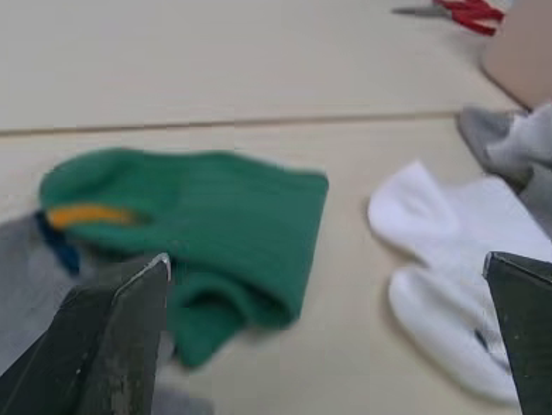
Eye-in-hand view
Q: Pick the nearer of the spot at (x=397, y=165) and the spot at (x=91, y=395).
A: spot at (x=91, y=395)
Q: Distance of the spot at (x=102, y=131) relative to the spot at (x=91, y=395)? I need it in centimeters.
A: 21.0
Q: What distance separates the spot at (x=397, y=165) from the spot at (x=390, y=312)? I need it in centimeters.
A: 11.1
Q: distance camera the spot at (x=465, y=189)
I need it in centimeters.
A: 31.8
Q: The spot at (x=57, y=189) — depth? I need it in centimeters.
A: 20.3
Q: How far away does the spot at (x=390, y=312) sit from the point where this was shot? I need it in centimeters.
A: 23.6
Q: Checking: how far is the spot at (x=81, y=161) from my camera right now? I need it in centimeters.
A: 21.9
